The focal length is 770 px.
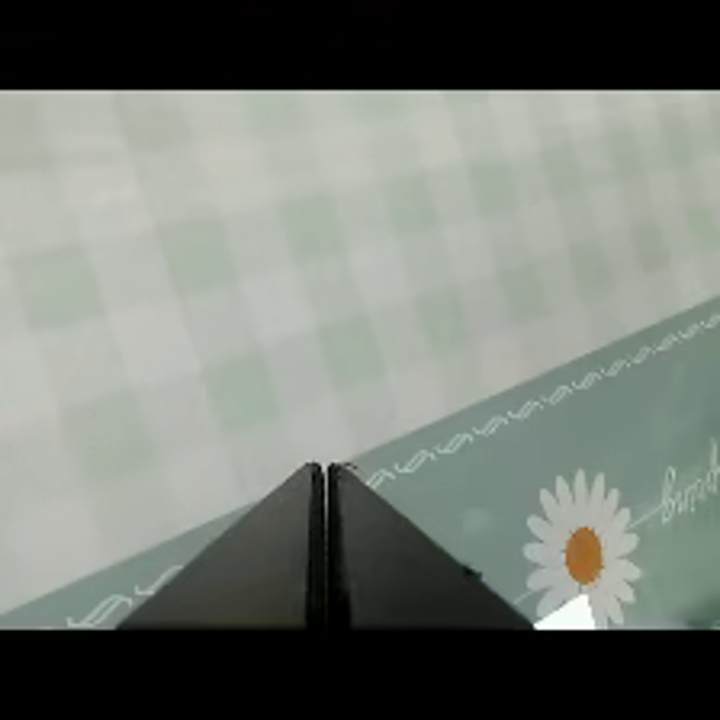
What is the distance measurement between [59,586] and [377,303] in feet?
0.81

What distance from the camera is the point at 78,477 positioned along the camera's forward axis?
38.2 centimetres

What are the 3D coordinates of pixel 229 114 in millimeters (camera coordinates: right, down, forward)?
(-61, -150, 449)

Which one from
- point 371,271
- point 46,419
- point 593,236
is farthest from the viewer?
point 593,236

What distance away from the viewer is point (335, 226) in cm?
47.9

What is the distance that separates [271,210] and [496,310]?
181mm

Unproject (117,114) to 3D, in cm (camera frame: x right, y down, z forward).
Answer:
(-11.6, -13.8, 41.3)

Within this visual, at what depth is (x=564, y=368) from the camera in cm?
57.2

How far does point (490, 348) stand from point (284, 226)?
17.2cm

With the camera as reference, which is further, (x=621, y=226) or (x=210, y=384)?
(x=621, y=226)

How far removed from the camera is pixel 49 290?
1.263 ft

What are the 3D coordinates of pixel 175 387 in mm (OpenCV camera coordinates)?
(-86, 8, 414)

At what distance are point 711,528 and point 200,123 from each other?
518 millimetres

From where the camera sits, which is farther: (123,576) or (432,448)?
(432,448)

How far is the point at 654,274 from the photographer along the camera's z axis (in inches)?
25.19

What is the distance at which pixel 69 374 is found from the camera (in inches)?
15.17

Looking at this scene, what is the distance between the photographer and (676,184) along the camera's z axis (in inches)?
26.32

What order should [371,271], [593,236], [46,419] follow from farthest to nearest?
1. [593,236]
2. [371,271]
3. [46,419]

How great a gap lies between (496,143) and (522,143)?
0.03 metres

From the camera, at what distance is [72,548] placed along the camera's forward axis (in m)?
0.38

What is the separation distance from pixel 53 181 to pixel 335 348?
0.600 ft

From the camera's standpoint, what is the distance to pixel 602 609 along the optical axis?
22.18 inches

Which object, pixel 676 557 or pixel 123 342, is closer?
pixel 123 342
